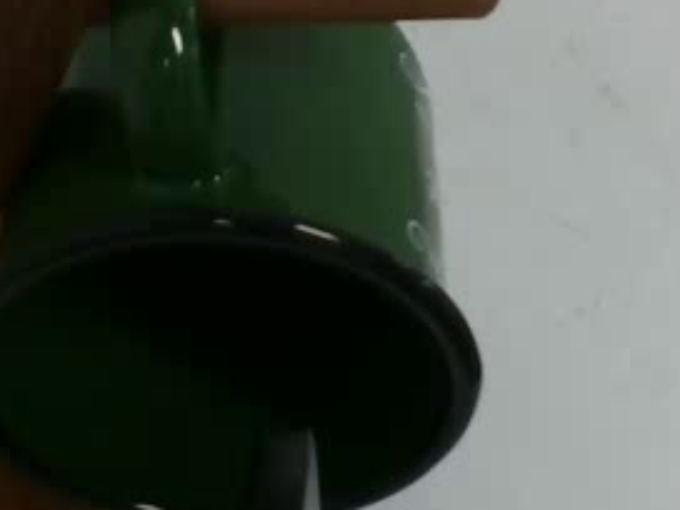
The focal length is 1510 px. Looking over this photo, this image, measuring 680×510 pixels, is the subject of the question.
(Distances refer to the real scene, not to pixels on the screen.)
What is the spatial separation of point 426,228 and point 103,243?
0.179ft

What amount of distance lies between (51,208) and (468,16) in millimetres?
74

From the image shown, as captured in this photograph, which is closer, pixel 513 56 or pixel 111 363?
pixel 111 363

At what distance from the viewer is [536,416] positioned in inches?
16.02

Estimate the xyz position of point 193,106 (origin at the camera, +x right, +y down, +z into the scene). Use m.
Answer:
(-0.022, -0.022, 0.227)

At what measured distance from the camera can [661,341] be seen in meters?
0.44

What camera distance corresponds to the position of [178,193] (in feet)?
0.75

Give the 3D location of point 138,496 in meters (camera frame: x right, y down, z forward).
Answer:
(-0.038, 0.046, 0.290)

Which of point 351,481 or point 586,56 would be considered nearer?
point 351,481

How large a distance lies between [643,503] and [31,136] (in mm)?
217

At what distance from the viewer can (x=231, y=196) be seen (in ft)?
0.75

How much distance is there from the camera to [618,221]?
45.9 centimetres

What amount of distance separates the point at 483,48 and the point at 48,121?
0.23m

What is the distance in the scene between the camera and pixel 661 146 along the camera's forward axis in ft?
1.59

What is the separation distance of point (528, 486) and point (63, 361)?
0.487ft

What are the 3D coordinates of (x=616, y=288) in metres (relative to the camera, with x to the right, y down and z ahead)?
(0.082, 0.010, 0.444)

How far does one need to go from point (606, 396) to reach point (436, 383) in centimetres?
16.6

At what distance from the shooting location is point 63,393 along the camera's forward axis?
0.29 meters

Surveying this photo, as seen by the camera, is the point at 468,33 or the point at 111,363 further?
the point at 468,33

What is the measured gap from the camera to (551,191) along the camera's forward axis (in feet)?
1.49

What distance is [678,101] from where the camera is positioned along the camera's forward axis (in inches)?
19.72
